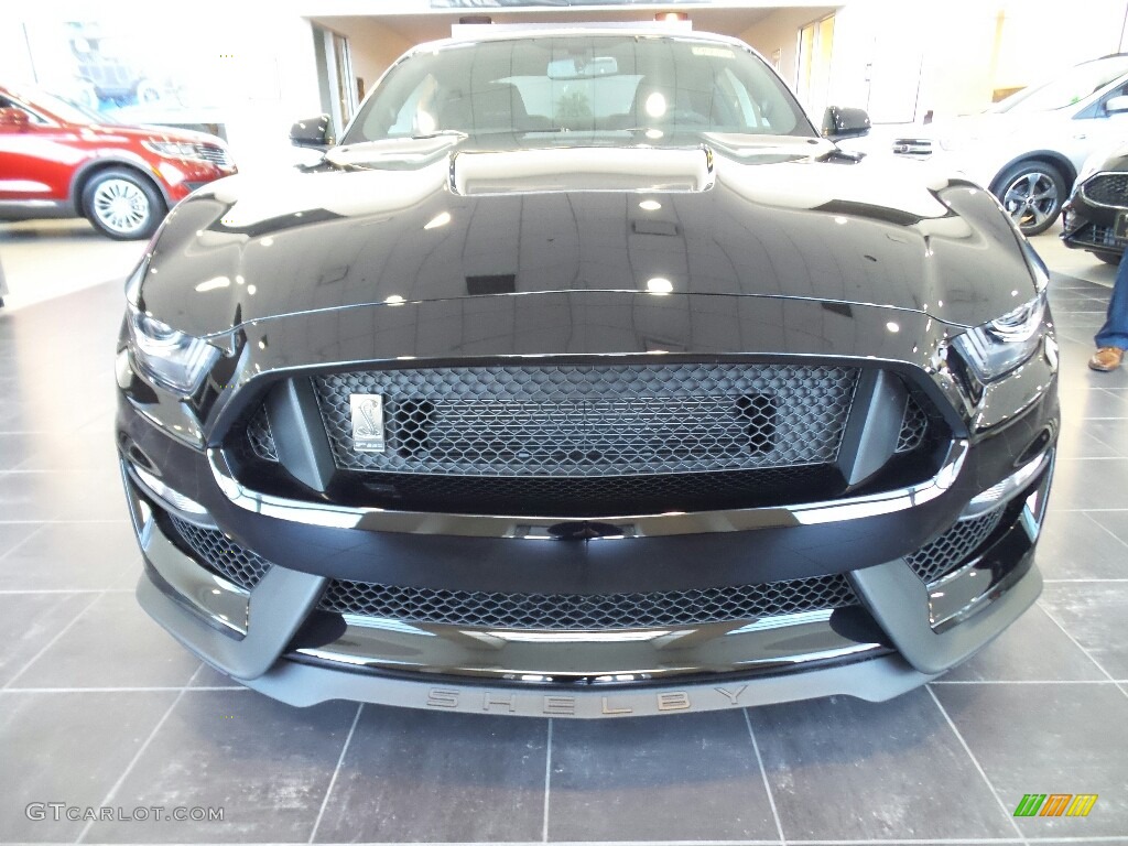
### How far back from the lens is the hood scoop at <581, 172>?
2.67 m

### In three-dimensional space, how far apart are the front splitter at <590, 700> and the black sports car at <584, 394>?
0.60 m

### Please tell me the depth of the mesh grille insert at <594, 419> as seen from the camera.
2.27 m

### Are the camera and the car hood at <584, 230> separated by more than 1.5 m? Write 1 for yes and 0 for no.
1

### Where along the depth axis is the black sports car at <584, 394>, counting from the camera?
2.25 m

### Please report the distance between the lens and the front bumper at <618, 564>.
2.20 m

### Is point <1034, 366> less than 2 m away from where the picture was taken? Write 1 for yes and 0 for no.
0

### I need to know: is the front splitter at <590, 700> over 4 m from the camera? Write 1 for yes and 0 for no.
0

